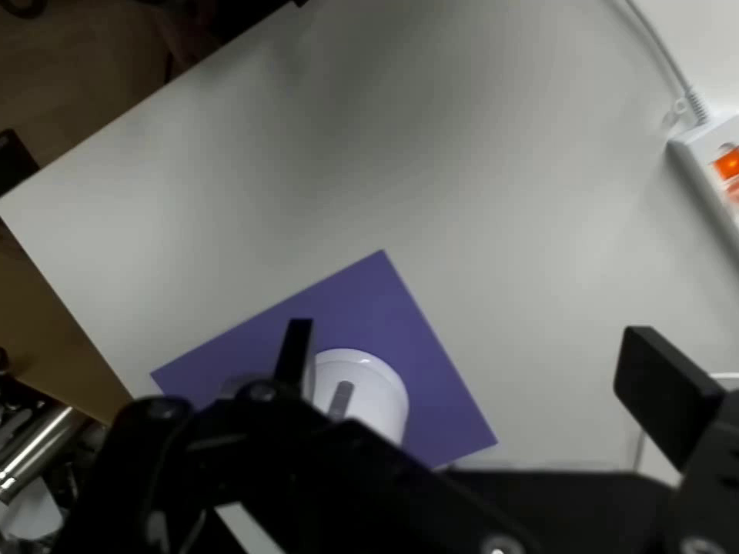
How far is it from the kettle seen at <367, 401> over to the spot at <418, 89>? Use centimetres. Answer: ~29.9 centimetres
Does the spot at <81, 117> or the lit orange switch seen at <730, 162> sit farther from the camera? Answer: I'd go with the spot at <81, 117>.
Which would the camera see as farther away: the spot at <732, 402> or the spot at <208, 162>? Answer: The spot at <208, 162> is the more distant one.
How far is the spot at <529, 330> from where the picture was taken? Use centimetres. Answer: Depth: 58.9 centimetres.
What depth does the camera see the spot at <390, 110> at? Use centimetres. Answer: Roughly 53.6 centimetres.
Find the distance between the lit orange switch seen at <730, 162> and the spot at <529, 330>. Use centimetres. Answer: Estimated: 23.3 centimetres.
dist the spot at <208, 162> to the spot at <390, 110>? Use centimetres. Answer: Around 19.4 centimetres, point to point.
